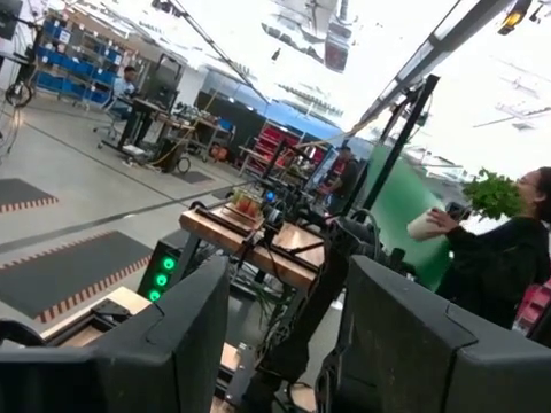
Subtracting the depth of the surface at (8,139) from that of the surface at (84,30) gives 1.30 m.
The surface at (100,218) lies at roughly 3.36 m from the camera.
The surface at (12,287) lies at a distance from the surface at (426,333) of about 2.48 m.
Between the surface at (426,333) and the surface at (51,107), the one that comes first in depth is the surface at (426,333).
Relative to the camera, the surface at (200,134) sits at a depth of 5.92 m.
